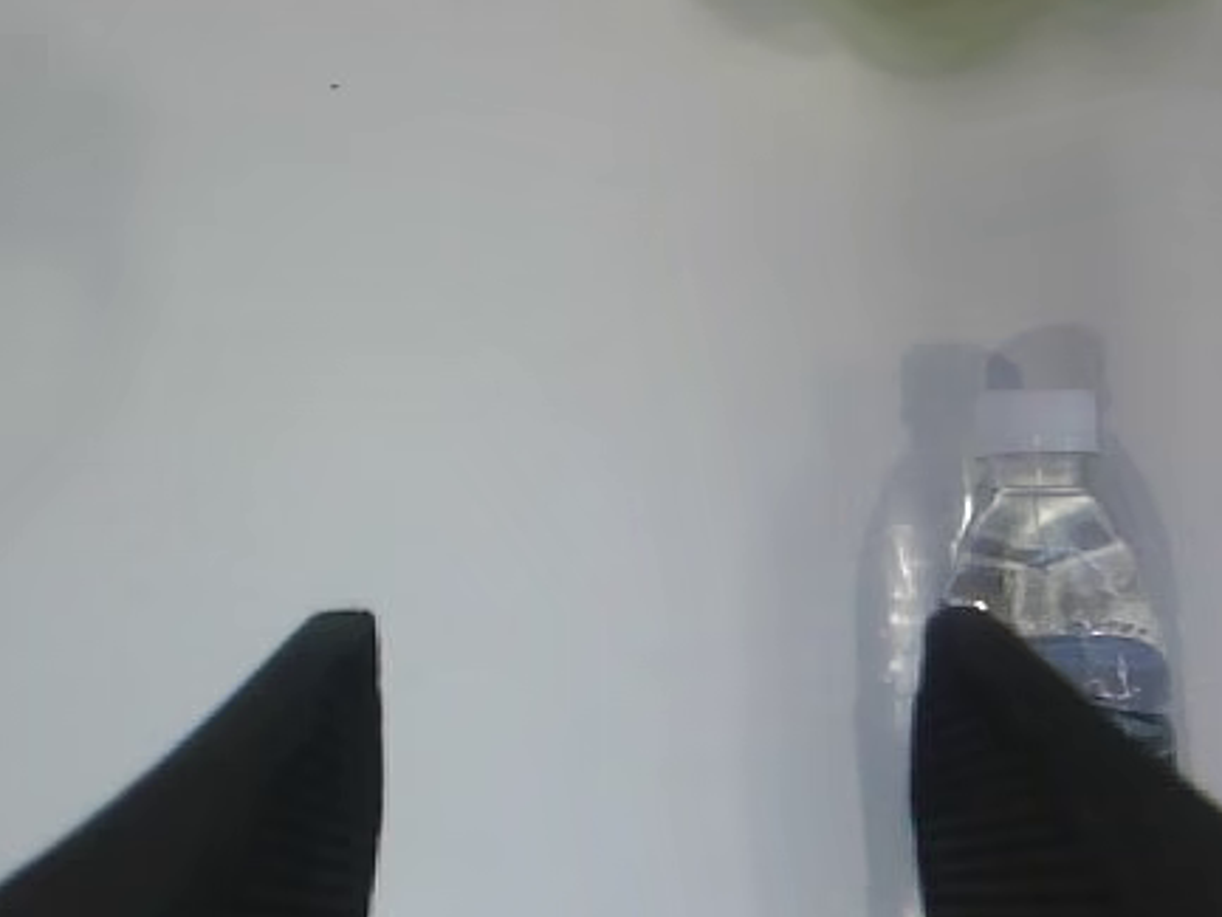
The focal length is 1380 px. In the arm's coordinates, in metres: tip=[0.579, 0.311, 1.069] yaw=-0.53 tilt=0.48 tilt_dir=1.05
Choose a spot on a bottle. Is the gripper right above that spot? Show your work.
Bottle: pixel (1045, 531)
Where the gripper would land: (636, 576)
Error right in the image ≈ 0.108 m
Error up in the image ≈ 0.016 m
Image right, in the arm's axes = (cos(yaw), sin(yaw)) = (cos(-0.53), sin(-0.53)) = (0.863, -0.506)
Image up, in the arm's axes = (-sin(yaw), cos(yaw)) = (0.506, 0.863)
Move = error right × image right + error up × image up = 0.108 × (0.863, -0.506) + 0.016 × (0.506, 0.863) = (0.101, -0.041) m
Target = tip + move = (0.579, 0.311) + (0.101, -0.041) = (0.680, 0.270) m
Length of the move = √(0.101² + (-0.041)²) = 0.109 m
Lined up (within 0.02 m)? 0.109 ≥ 0.02, so no
